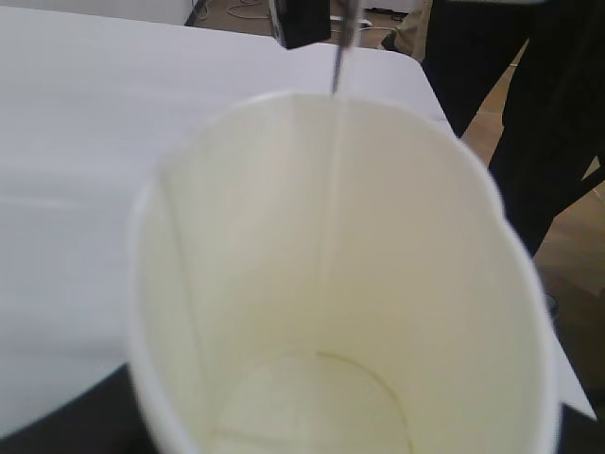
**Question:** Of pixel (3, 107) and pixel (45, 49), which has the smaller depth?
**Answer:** pixel (3, 107)

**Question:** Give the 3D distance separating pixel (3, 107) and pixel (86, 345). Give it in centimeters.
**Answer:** 19.5

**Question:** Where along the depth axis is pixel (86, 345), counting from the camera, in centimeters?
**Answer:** 17.7

